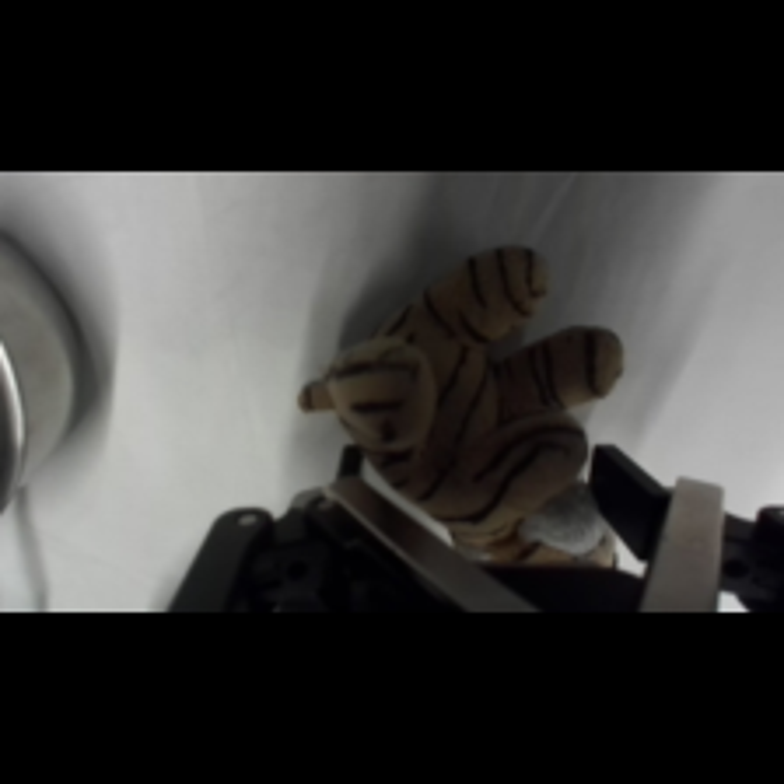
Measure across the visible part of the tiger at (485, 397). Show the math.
Physical size ≈ 7.9 cm
Edge pixels: (400, 312), (573, 485)
Apparent size = √((573 - 400)² + (485 - 312)²) = 245 px
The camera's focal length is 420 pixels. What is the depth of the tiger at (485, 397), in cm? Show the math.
Distance from the camera = focal length × physical size / apparent size = 420 × 7.9 / 245 = 13.5 cm
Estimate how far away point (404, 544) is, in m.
0.088
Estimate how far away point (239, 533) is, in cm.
9.6
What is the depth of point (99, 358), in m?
0.173
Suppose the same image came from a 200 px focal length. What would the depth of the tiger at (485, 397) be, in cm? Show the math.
Distance from the camera = focal length × physical size / apparent size = 200 × 7.9 / 245 = 6.4 cm
